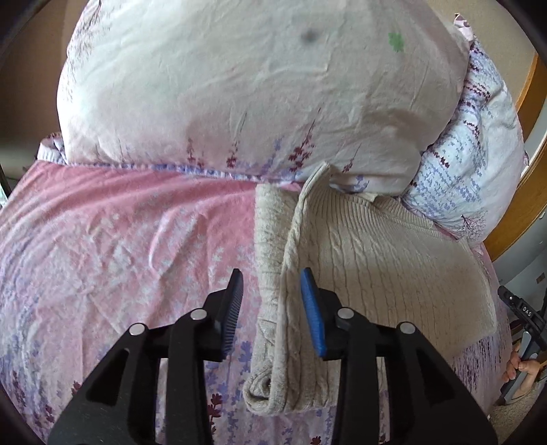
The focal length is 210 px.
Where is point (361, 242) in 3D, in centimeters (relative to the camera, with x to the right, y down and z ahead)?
(9.6, 2.0, 21.2)

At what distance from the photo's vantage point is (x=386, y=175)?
23.4 cm

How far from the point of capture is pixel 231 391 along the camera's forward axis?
0.112m

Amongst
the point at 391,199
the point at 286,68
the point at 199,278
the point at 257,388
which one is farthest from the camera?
the point at 391,199

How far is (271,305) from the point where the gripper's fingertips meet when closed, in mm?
29

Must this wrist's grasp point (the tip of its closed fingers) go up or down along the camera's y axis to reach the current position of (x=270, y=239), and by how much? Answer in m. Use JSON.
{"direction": "up", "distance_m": 0.021}

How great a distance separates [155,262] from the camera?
0.504ft

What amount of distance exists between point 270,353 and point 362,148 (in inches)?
8.16

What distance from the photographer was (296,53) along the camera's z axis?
0.121 meters

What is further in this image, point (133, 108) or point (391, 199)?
point (391, 199)

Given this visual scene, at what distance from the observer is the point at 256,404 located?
0.321ft

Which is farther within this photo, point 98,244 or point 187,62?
point 98,244

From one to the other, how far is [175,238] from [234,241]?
2.17 inches

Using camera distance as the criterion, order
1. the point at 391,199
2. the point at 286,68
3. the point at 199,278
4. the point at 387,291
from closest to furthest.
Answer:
1. the point at 286,68
2. the point at 199,278
3. the point at 387,291
4. the point at 391,199

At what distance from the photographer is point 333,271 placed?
177 millimetres

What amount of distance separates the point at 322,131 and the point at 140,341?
200 millimetres

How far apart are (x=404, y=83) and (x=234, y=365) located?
289mm

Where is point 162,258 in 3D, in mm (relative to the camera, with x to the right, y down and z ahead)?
(-93, 29, 158)

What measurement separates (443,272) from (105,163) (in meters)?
0.508

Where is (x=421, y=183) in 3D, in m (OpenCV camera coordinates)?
(0.241, -0.065, 0.274)

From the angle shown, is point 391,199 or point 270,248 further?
point 391,199

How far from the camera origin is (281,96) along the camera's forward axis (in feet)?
0.479

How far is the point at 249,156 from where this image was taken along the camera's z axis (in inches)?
7.73

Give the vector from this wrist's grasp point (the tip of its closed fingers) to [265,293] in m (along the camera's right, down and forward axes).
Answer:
(-0.005, 0.019, 0.023)

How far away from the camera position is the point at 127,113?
0.133 meters

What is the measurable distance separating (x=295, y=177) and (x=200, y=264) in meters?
0.141

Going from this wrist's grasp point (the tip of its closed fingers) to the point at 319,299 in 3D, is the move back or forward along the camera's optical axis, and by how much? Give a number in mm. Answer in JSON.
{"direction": "back", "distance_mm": 42}
